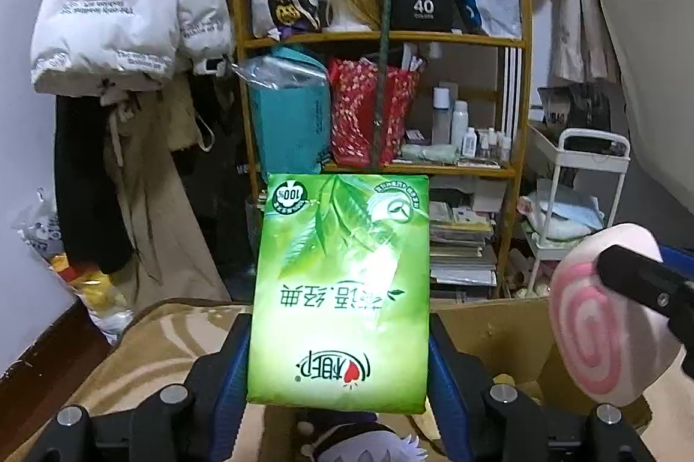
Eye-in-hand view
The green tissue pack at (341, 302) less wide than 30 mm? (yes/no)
No

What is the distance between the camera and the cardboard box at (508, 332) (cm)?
28.2 cm

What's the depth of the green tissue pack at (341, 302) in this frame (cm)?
10.0 cm

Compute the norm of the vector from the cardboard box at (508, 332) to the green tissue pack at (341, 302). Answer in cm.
24.2 cm

